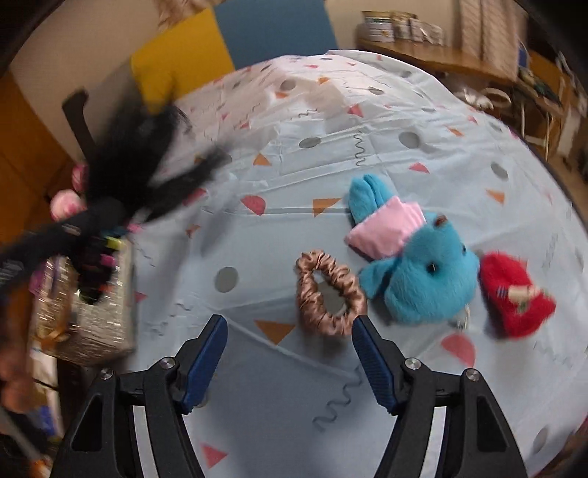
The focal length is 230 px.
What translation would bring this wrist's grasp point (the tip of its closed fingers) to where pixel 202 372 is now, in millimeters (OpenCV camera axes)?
(-34, 8, -55)

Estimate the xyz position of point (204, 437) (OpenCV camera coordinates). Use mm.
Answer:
(-75, 161, 143)

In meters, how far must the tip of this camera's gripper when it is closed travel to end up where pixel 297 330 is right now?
0.055

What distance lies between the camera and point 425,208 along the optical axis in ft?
0.652

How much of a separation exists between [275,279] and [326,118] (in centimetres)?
25.8

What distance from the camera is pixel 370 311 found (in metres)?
0.171

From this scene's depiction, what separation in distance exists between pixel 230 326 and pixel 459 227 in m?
0.243

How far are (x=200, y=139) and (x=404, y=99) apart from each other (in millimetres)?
407

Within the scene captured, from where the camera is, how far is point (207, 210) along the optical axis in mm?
273

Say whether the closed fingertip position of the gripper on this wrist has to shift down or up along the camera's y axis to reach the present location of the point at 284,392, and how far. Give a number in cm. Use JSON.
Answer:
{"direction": "down", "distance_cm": 7.0}

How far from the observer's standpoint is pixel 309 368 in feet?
0.525

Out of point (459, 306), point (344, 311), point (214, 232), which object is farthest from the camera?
point (214, 232)

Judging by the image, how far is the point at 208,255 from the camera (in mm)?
240

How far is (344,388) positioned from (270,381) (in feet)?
0.193

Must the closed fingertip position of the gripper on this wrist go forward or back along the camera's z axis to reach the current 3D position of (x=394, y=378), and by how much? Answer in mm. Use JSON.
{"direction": "back", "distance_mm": 70}

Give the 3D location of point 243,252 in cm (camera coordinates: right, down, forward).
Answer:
(-4.8, -0.5, 23.2)

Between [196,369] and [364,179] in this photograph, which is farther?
[364,179]

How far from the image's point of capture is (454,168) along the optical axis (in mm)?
208

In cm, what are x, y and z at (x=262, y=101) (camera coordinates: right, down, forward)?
(-4.9, -28.8, 34.7)

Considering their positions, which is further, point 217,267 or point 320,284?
point 217,267

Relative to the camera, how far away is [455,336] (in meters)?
0.137

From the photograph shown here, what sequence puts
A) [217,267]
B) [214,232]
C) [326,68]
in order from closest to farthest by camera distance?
[217,267]
[214,232]
[326,68]

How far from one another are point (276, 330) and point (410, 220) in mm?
141

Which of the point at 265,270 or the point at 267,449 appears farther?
the point at 265,270

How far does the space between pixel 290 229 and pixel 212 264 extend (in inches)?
3.60

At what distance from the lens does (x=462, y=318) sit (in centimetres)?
14.1

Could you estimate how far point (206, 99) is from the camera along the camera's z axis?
49.5 centimetres
